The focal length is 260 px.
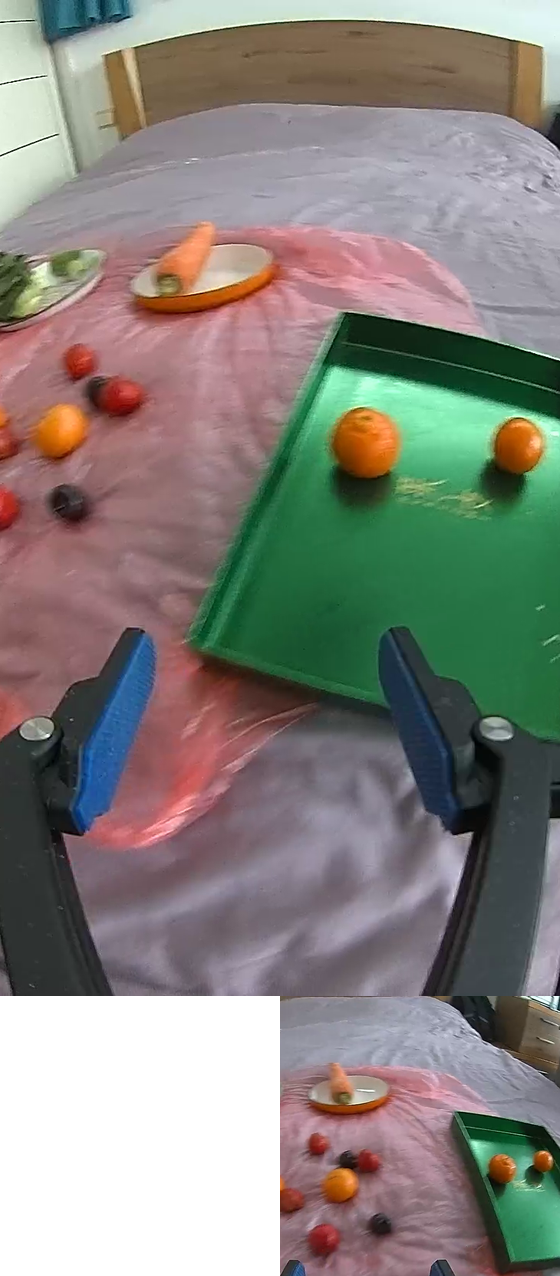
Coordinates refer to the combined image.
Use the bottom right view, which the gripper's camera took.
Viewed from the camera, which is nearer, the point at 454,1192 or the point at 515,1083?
the point at 454,1192

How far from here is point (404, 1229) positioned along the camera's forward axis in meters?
0.29

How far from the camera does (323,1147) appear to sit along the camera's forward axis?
0.38m

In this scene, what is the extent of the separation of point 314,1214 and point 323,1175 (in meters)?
0.07

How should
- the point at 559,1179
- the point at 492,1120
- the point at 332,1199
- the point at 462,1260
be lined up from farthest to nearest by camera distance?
the point at 492,1120 → the point at 559,1179 → the point at 332,1199 → the point at 462,1260

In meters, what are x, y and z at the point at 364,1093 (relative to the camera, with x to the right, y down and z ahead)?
(-0.118, -0.095, 0.556)

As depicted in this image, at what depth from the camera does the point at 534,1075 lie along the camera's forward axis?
3.041ft

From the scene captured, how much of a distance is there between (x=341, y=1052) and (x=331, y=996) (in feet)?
3.30

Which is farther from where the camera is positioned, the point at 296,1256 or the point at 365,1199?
the point at 365,1199

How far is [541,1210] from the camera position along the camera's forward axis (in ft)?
1.19

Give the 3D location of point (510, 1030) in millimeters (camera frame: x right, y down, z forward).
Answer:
(716, -827, 1792)

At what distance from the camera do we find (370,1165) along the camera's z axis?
35.6 centimetres

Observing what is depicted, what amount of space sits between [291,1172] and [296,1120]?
144 millimetres

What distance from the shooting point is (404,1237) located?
279 millimetres

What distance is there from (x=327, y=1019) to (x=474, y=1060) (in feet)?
2.45

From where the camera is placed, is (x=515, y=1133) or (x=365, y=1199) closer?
(x=365, y=1199)

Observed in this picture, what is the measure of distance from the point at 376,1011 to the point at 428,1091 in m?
0.91

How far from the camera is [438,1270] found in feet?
0.33

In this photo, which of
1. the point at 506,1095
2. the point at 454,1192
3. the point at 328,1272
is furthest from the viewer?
the point at 506,1095

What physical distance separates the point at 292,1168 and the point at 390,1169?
14.4cm

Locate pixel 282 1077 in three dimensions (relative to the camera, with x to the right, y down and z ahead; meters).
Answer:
(-0.329, -0.163, 0.575)

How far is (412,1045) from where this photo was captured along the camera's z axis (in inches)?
37.16

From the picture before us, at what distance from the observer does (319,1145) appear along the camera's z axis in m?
0.38
